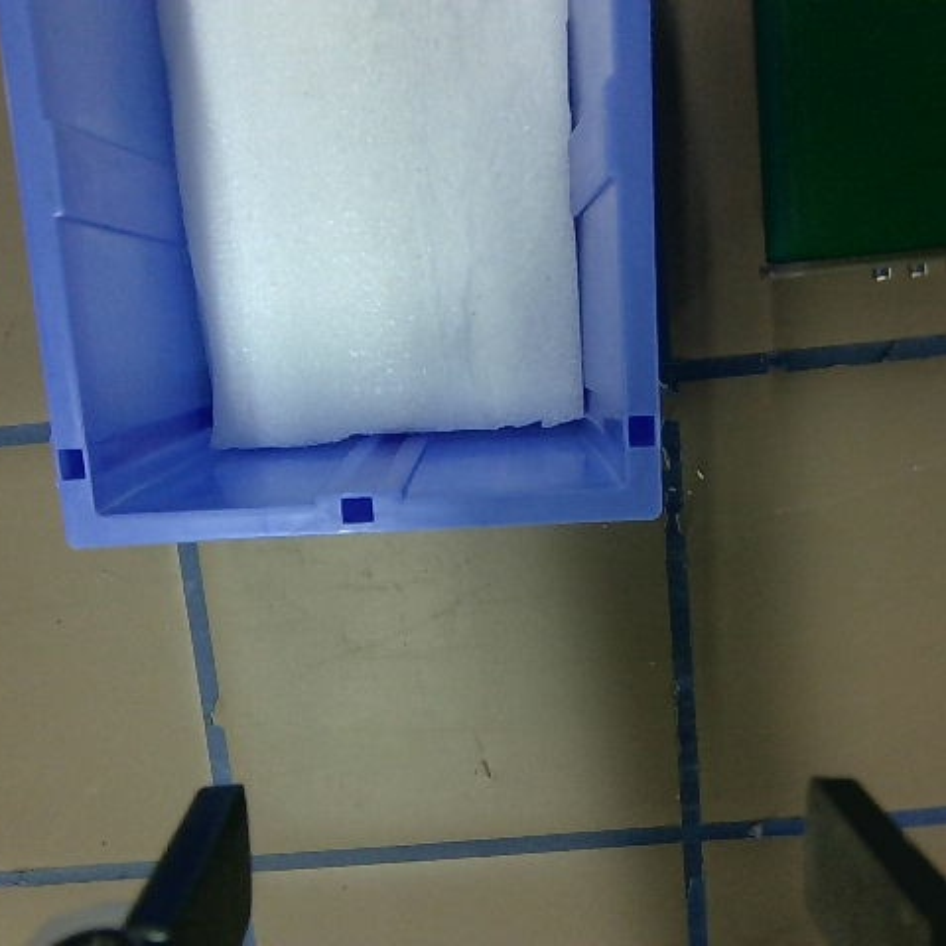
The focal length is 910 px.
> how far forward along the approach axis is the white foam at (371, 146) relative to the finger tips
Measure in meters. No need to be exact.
About 0.24 m, forward only.
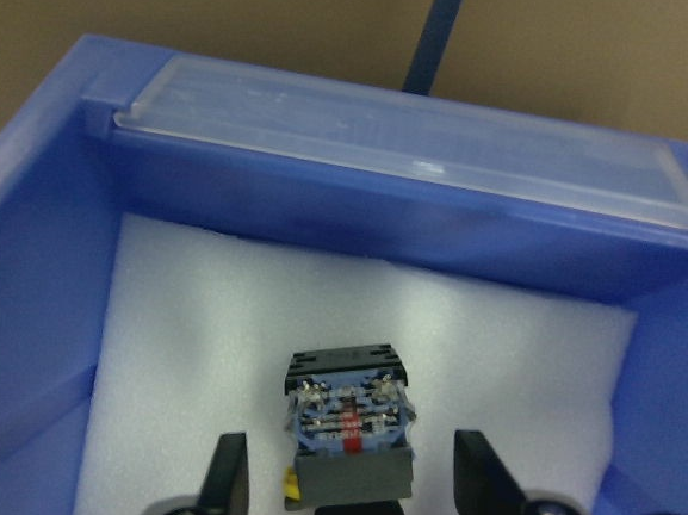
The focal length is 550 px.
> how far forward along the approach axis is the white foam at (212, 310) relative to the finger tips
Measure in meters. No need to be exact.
About 0.03 m, forward only.
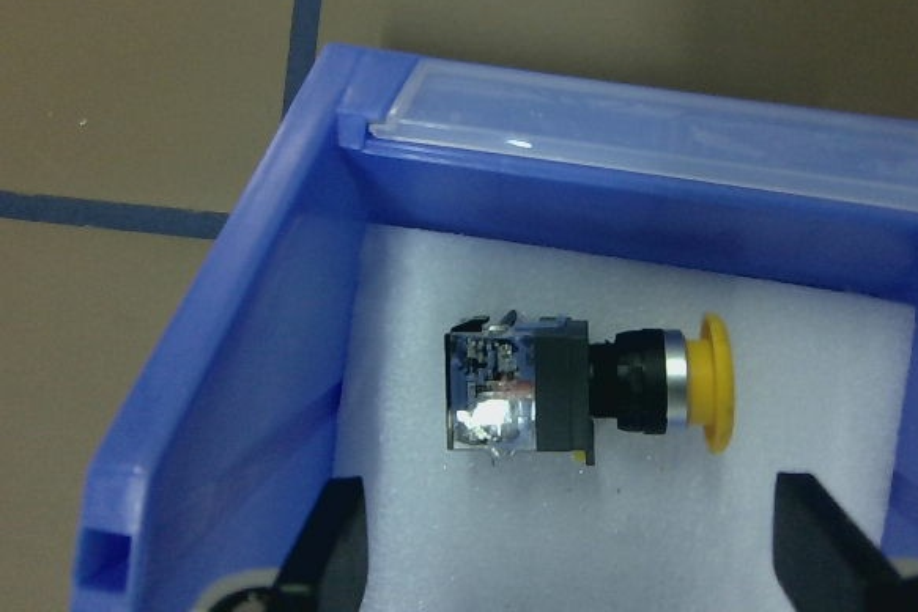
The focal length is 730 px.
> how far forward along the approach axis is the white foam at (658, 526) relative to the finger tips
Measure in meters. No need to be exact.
About 0.06 m, forward only.
